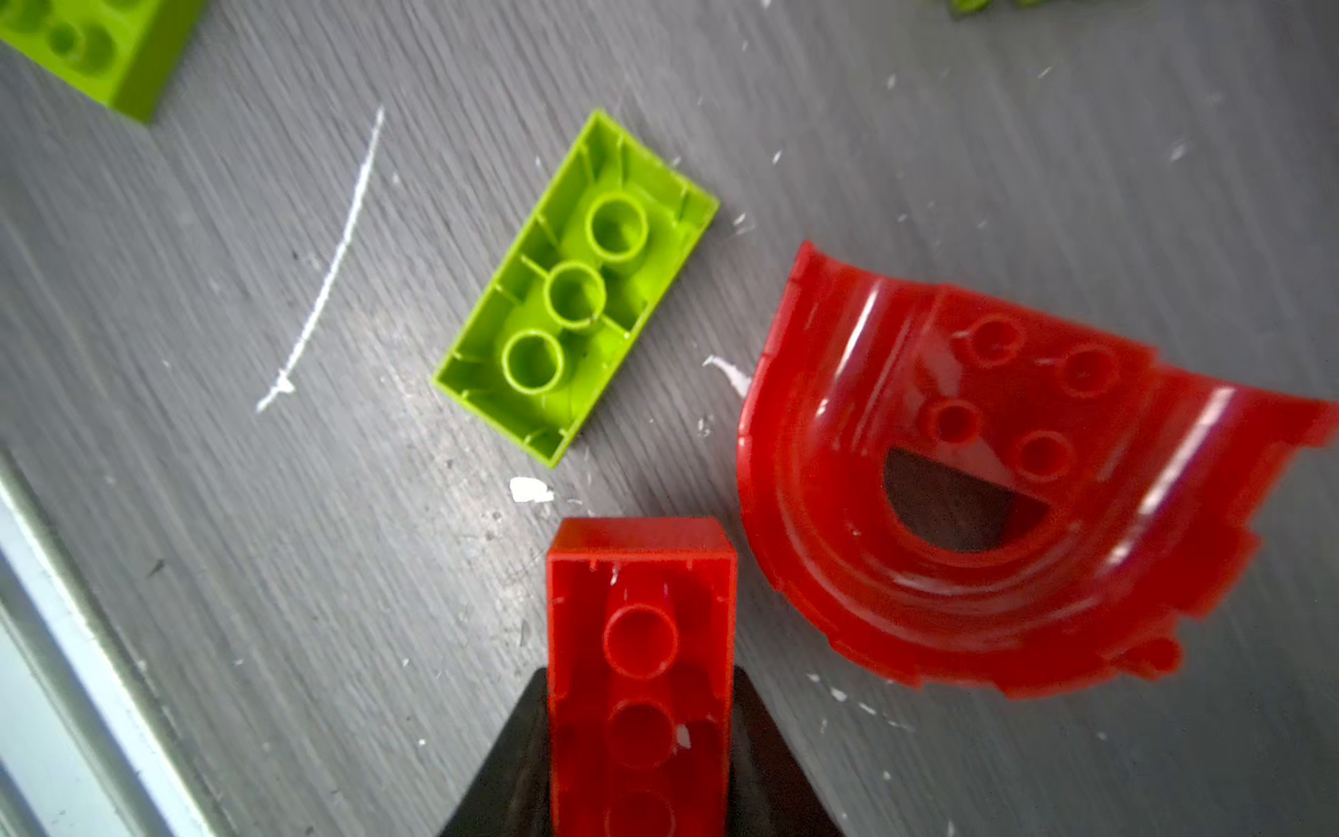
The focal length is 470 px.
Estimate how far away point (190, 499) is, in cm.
12.3
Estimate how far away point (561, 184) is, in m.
0.099
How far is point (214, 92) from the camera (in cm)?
11.7
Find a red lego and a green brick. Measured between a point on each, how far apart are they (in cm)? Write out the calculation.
Red lego: at (639, 577), depth ≈ 7.7 cm
Green brick: at (616, 224), depth ≈ 10.6 cm
Difference in the image plane ≈ 6.5 cm
Depth difference = 10.6 - 7.7 = 2.9 cm
Straight-line distance = √(difference in the image plane² + depth difference²) = √(6.5² + 2.9²) = 7.1 cm
